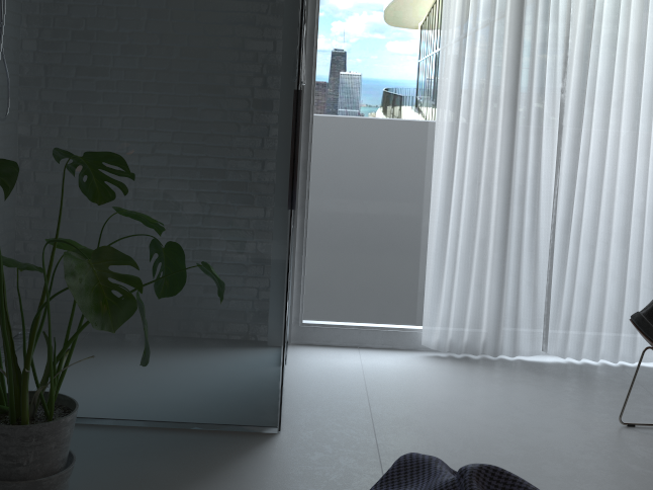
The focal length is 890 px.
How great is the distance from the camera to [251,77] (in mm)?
3162

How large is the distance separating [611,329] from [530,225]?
67 cm

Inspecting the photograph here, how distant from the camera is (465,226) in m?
4.43

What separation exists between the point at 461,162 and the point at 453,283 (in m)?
0.60

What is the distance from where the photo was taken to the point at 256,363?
3337 millimetres

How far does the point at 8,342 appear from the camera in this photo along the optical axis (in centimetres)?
252

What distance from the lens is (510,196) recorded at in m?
4.37

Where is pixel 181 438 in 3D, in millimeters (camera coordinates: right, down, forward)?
(-521, 692, 3270)

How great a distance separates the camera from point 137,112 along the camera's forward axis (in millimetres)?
3177

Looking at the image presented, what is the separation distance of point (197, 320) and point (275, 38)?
1.06m

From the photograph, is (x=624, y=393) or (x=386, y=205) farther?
(x=386, y=205)

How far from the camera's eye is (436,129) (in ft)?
14.2

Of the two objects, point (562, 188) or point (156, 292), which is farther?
point (562, 188)

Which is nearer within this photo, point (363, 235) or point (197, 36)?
point (197, 36)

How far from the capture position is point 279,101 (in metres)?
3.18

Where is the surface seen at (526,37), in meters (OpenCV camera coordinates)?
(0.97, -1.01, 4.30)

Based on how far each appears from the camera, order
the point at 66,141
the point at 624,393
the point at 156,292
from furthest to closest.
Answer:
the point at 624,393, the point at 66,141, the point at 156,292

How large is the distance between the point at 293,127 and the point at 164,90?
0.49m

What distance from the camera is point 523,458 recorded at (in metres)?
3.28

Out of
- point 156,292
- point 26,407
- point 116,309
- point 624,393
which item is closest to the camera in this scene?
point 116,309

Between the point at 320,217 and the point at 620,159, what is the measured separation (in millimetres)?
1511

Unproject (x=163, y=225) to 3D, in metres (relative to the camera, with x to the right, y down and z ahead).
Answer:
(-0.55, -0.07, 3.03)

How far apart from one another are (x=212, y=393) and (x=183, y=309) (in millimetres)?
332
